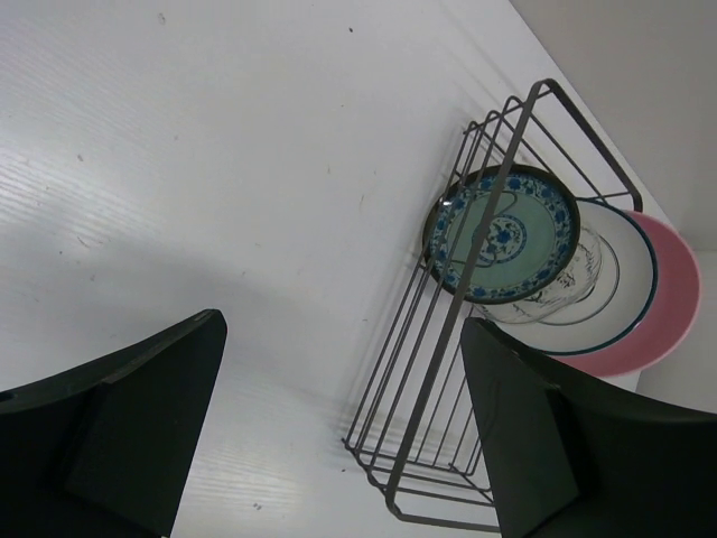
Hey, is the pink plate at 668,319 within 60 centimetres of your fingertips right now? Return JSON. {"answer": true}
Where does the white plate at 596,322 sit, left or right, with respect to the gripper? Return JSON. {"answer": "right"}
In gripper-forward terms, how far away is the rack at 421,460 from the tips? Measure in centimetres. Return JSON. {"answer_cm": 7.4}
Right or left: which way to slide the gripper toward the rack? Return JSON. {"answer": "right"}
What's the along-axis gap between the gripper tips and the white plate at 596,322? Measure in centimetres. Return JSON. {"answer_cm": 16.3}
